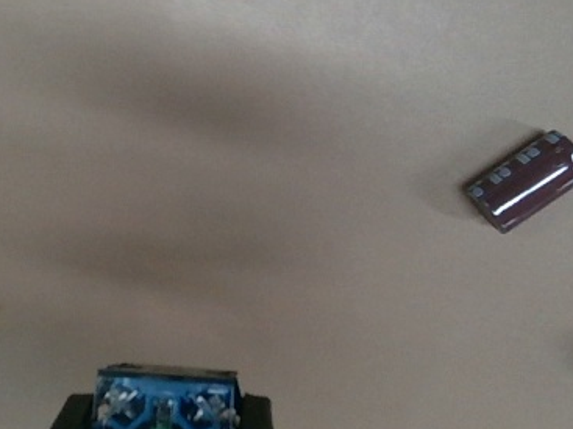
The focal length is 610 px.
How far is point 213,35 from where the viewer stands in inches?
12.04

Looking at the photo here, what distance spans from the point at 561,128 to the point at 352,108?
0.108 m

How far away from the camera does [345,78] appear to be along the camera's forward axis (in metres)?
0.317

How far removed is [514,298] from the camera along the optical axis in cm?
35.9

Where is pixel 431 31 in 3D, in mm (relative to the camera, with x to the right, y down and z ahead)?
(72, -92, 312)

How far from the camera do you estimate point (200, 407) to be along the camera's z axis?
0.138 metres

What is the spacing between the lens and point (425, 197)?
33.8 cm

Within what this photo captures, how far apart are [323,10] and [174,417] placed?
0.754 feet

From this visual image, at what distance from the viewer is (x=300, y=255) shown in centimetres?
34.3

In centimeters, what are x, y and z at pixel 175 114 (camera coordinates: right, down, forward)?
(-5.9, -5.3, 31.6)

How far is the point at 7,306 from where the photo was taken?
13.51 inches

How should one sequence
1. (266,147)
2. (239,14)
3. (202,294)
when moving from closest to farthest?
1. (239,14)
2. (266,147)
3. (202,294)

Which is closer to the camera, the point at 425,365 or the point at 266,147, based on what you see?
the point at 266,147

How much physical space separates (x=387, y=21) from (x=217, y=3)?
0.086 m

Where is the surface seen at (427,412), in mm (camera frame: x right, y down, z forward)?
(84, 120, 379)

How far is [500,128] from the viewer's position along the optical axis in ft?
1.080

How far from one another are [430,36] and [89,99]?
178 mm

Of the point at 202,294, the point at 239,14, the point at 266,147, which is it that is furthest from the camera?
the point at 202,294

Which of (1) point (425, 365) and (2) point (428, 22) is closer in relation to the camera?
(2) point (428, 22)

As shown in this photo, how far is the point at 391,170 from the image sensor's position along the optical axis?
0.332m

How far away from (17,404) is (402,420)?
0.785 ft

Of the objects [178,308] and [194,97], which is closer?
[194,97]

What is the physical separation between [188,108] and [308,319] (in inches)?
5.48
